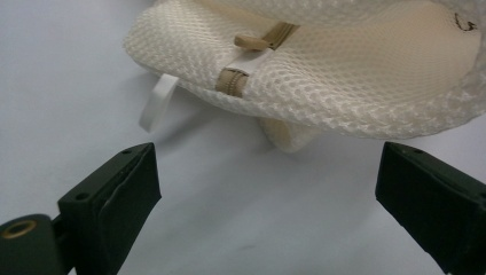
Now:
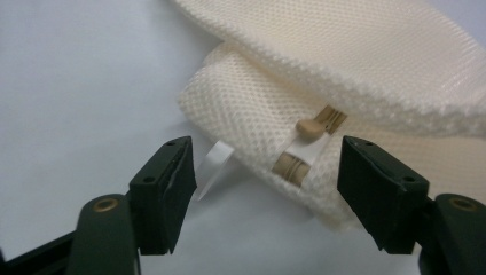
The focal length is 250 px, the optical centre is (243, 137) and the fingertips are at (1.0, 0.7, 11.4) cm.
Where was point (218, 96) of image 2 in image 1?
[159, 32]
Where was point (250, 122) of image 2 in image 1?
[191, 46]
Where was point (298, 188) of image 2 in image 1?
[240, 98]
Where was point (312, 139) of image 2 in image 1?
[255, 55]
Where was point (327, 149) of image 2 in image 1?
[270, 60]
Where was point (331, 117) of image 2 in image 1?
[278, 37]
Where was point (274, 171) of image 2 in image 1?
[217, 88]
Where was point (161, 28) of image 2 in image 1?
out of view
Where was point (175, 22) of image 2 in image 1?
out of view
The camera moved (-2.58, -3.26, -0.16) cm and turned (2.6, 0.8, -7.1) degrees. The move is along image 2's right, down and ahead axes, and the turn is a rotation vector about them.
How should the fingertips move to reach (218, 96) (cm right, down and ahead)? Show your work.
Match in image 1: (159, 32)
Lens distortion: small
Without the rotation = (159, 32) rotated by (-2.6, -0.8, 7.1) degrees = (169, 35)
Disparity in y = 35 - 96 = -61 px
Pixels from centre = 35 - 137 = -102 px
Depth = (focal length * move down - pixels from centre * move ahead) / disparity = (250 * (-3.26) - (-102) * (-0.16)) / (-61) = (-815 - 16.32) / (-61) = -831.32 / (-61) = 13.6 cm
Right of the camera = (x - centre x) * depth / focal length = (218 - 243) * 13.6 / 250 = -1.4 cm
Down from the camera = (y - centre y) * depth / focal length = (96 - 137) * 13.6 / 250 = -2.2 cm
Offset = (right, down, depth) - fingertips = (-1.4, -2.2, 13.6) - (1.0, 0.7, 11.4) = (-2.4, -2.9, 2.2) cm
Between the fingers? no
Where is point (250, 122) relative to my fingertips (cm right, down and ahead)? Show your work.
Match in image 1: (191, 46)
Lens distortion: small
Without the rotation = (191, 46) rotated by (-2.6, -0.8, 7.1) degrees = (199, 53)
Disparity in y = 53 - 122 = -69 px
Pixels from centre = 53 - 137 = -84 px
Depth = (focal length * move down - pixels from centre * move ahead) / disparity = (250 * (-3.26) - (-84) * (-0.16)) / (-69) = (-815 - 13.44) / (-69) = -828.44 / (-69) = 12.0 cm
Right of the camera = (x - centre x) * depth / focal length = (250 - 243) * 12.0 / 250 = 0.3 cm
Down from the camera = (y - centre y) * depth / focal length = (122 - 137) * 12.0 / 250 = -0.7 cm
Offset = (right, down, depth) - fingertips = (0.3, -0.7, 12.0) - (1.0, 0.7, 11.4) = (-0.7, -1.4, 0.6) cm
Between the fingers? maybe
